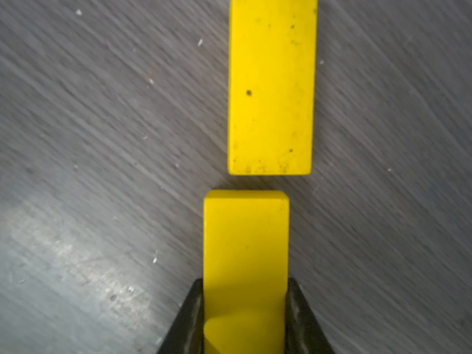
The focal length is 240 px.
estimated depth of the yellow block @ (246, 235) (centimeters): 8.1
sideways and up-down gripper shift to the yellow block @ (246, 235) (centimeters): left 0.2, up 2.9
